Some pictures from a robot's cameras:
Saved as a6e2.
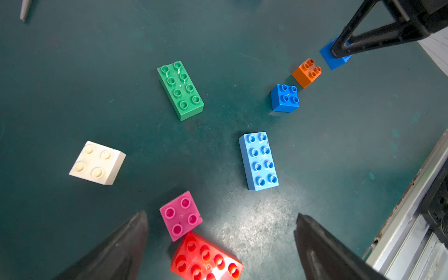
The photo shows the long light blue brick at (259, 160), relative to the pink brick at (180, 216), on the right.
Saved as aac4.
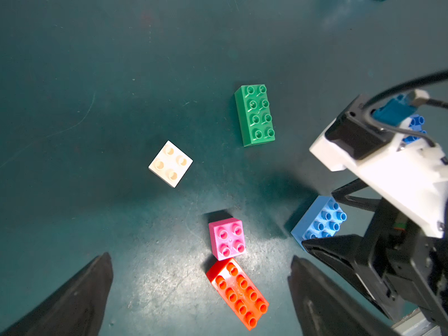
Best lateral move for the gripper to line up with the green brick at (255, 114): right.
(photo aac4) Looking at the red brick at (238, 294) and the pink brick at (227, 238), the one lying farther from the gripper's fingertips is the red brick.
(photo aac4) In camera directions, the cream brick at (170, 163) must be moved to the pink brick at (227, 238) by 5.7 centimeters right, 7.0 centimeters down and 0.4 centimeters forward.
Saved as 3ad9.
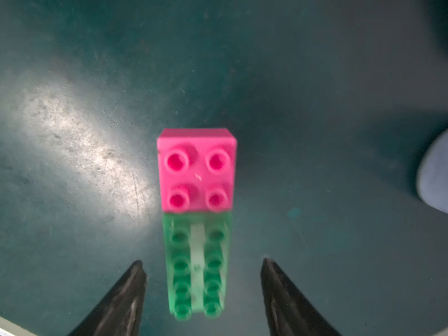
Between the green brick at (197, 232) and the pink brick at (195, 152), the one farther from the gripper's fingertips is the pink brick.
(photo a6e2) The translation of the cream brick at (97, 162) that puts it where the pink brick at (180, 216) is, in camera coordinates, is 7.6 centimeters right, 4.8 centimeters down and 0.3 centimeters forward.
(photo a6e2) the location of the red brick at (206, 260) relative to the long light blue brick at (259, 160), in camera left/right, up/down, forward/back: 5.8 centimeters left, 7.8 centimeters down and 4.4 centimeters back
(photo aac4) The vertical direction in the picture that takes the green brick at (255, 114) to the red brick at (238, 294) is down.
